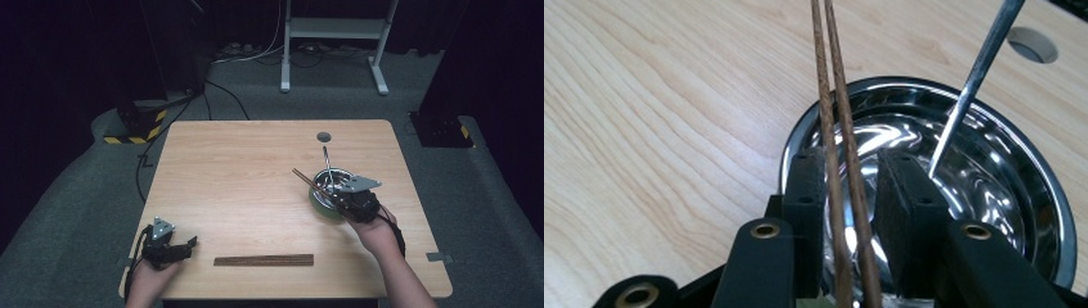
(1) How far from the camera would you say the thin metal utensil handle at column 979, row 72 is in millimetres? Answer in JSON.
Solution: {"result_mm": 184}
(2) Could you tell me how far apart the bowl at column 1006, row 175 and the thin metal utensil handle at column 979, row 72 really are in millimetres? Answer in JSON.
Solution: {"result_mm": 57}
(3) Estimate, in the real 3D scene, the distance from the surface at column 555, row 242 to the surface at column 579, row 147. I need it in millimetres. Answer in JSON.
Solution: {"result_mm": 55}
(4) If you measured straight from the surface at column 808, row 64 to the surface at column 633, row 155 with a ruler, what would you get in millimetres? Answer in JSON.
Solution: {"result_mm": 134}
